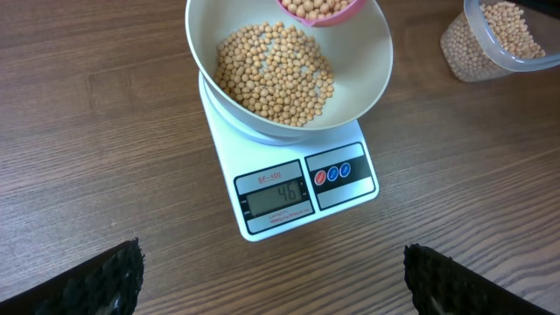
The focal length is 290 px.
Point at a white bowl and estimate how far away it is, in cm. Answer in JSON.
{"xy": [356, 44], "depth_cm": 26.9}
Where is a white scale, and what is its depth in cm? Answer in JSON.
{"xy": [296, 182], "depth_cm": 27.5}
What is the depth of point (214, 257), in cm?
25.9
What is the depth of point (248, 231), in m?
0.257
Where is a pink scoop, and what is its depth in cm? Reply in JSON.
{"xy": [339, 17], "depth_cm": 18.5}
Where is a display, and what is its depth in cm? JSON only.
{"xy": [276, 197], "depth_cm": 26.9}
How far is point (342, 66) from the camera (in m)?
0.284
